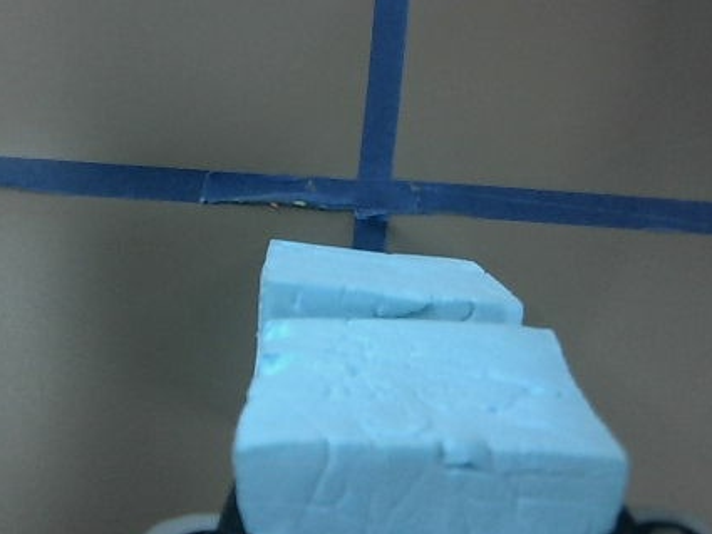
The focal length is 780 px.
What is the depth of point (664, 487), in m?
0.24
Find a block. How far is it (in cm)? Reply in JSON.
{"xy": [416, 454], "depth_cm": 11.5}
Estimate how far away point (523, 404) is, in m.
0.13
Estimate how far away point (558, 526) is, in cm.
11.4
